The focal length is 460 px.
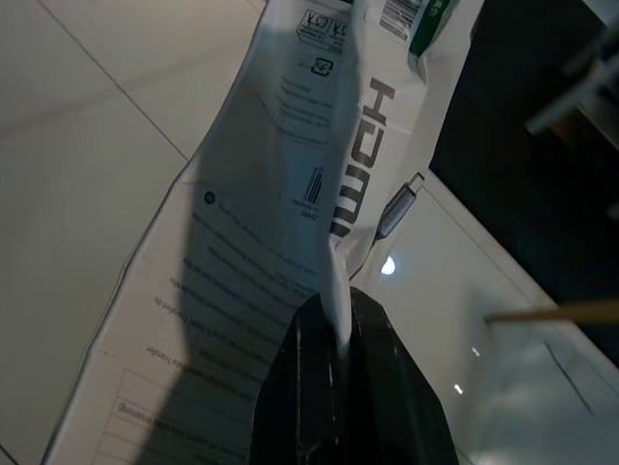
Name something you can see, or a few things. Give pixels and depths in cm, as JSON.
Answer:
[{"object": "hdmi packet", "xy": [308, 198], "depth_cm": 12.0}]

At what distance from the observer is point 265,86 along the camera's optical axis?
128mm

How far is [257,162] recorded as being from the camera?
11.9 centimetres

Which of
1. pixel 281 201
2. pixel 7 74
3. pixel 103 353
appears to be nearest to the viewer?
pixel 103 353

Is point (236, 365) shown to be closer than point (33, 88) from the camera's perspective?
Yes

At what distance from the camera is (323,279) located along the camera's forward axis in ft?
0.272

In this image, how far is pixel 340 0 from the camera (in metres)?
0.140

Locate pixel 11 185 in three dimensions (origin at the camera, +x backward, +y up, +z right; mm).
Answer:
(-802, 83, -530)

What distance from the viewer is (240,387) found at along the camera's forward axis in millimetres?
105

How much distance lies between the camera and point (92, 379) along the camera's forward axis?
0.090m

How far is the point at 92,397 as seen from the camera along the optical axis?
0.090 meters

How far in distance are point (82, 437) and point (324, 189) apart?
0.224 feet

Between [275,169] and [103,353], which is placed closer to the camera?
[103,353]

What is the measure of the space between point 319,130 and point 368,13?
31mm

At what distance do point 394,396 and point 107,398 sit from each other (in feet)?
0.193

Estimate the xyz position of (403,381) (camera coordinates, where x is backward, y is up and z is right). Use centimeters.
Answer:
(-7.2, -2.3, 1.5)

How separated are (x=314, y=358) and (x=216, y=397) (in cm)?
4.0

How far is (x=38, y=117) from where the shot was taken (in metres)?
0.853
